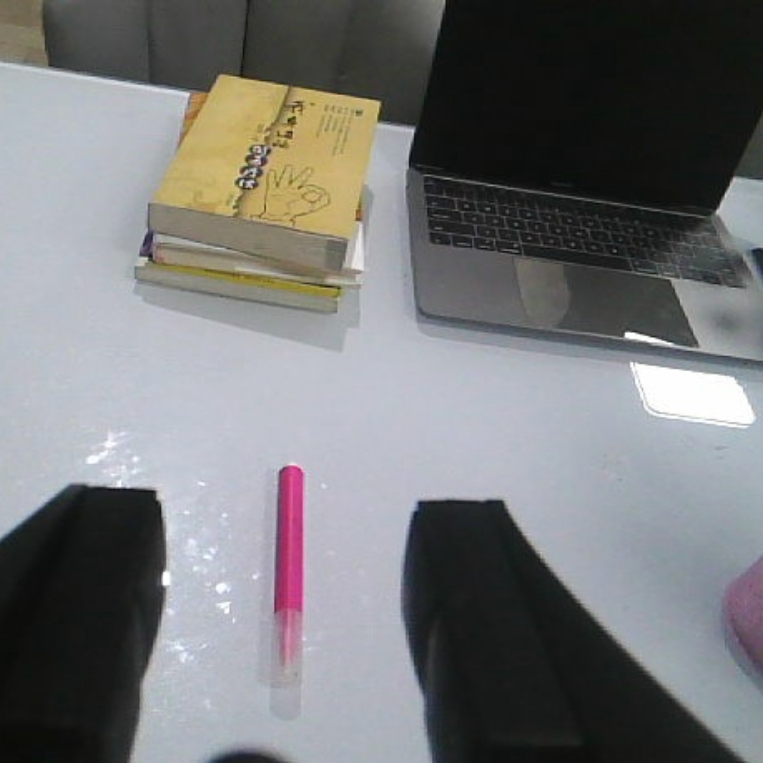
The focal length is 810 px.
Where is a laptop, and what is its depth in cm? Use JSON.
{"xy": [584, 128], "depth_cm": 73.7}
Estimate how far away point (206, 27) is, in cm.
102.3
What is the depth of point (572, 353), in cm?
61.8
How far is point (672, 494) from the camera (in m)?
0.534
